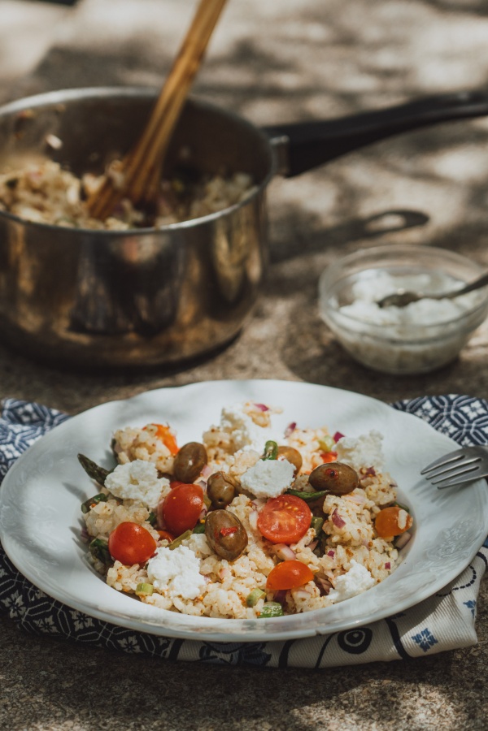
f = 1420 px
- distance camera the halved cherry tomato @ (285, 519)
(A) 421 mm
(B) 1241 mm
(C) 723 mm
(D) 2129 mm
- C
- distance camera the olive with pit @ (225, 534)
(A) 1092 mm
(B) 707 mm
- B
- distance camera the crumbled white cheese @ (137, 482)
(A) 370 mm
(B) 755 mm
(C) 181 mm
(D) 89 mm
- B
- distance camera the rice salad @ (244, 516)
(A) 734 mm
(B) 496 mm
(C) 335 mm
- A
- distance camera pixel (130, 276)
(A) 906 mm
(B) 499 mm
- A
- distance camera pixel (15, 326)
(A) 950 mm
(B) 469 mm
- A
